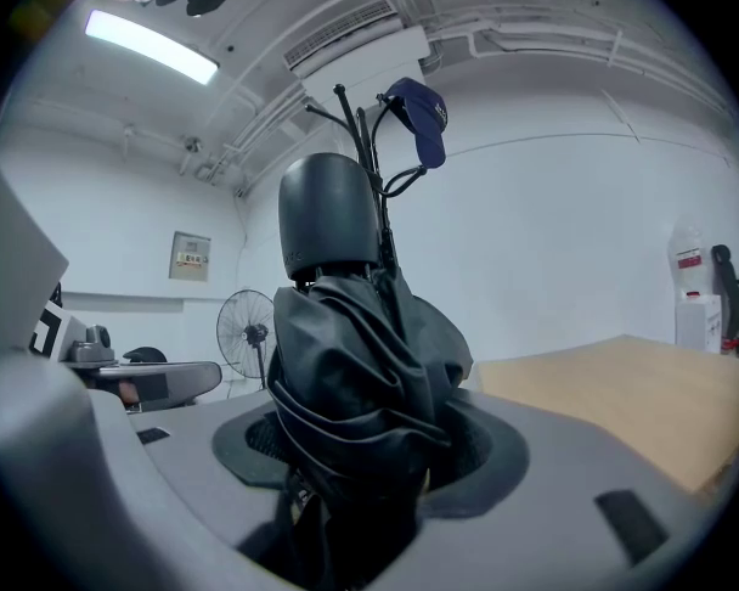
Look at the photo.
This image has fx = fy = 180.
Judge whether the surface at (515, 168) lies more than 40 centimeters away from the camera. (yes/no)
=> Yes
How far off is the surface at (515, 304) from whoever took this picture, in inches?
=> 35.7 inches
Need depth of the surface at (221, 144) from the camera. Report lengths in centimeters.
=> 143.9 centimeters
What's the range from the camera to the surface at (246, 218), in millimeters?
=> 2323 millimeters
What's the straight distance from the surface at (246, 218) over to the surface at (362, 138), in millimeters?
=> 2741 millimeters
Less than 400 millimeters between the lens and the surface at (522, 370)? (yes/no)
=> No
